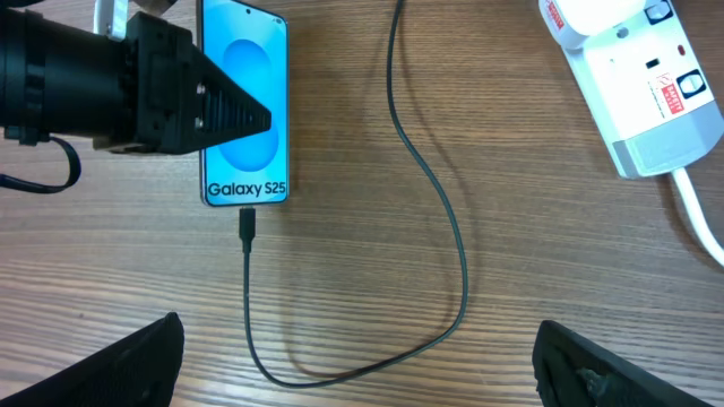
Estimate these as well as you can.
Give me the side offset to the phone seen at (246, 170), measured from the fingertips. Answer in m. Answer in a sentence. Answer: The left/right gap between the gripper fingers and the phone seen at (246, 170) measures 0.083 m left.
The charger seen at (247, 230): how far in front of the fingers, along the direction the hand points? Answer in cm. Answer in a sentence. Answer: The gripper's remaining advance to be level with the charger seen at (247, 230) is 18.5 cm.
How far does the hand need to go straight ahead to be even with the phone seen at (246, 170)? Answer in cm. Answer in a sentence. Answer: Counting only the direction the gripper points, the phone seen at (246, 170) is ahead of the jaw tips by 18.2 cm.
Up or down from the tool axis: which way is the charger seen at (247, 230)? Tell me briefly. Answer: Move down.
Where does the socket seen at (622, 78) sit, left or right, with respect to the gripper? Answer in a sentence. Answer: With the gripper as reference, the socket seen at (622, 78) sits to the right.
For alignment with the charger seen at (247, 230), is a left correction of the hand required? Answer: Yes.
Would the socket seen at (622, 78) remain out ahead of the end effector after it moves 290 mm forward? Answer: No.
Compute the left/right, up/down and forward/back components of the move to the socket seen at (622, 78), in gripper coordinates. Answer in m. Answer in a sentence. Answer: Move the gripper 0.177 m right, 0.046 m up and 0.188 m forward.
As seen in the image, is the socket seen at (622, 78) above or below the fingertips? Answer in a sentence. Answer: The socket seen at (622, 78) appears above the fingertips in the image.
